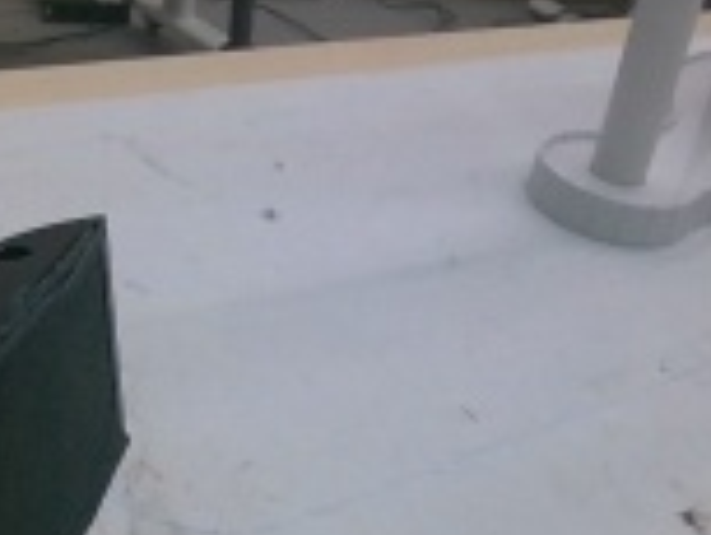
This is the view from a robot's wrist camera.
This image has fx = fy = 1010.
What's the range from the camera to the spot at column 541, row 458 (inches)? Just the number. 9.7
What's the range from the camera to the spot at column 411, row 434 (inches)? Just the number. 9.6
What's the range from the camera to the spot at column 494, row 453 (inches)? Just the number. 9.6
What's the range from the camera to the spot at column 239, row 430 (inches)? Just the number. 9.4
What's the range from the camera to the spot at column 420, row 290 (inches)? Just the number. 11.8
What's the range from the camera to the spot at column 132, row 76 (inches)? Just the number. 15.7
